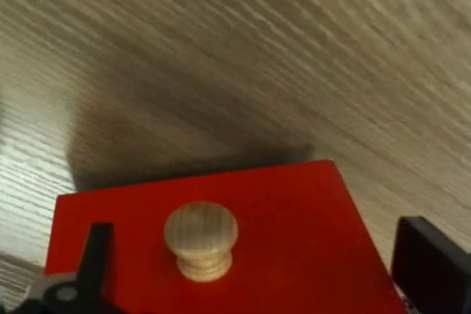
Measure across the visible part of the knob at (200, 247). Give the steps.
Actual size ≈ 2.7 cm
Edges: (200, 201), (200, 282)
Size in pixels = 282 − 201 = 81 px
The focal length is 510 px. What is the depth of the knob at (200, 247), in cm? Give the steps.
Distance from the camera = focal length × actual size / size in pixels = 510 × 2.7 / 81 = 17.0 cm
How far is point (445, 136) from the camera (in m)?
0.22
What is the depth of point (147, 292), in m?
0.17
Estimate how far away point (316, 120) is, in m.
0.21
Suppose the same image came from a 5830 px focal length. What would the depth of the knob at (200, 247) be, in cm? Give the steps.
Distance from the camera = focal length × actual size / size in pixels = 5830 × 2.7 / 81 = 194.3 cm
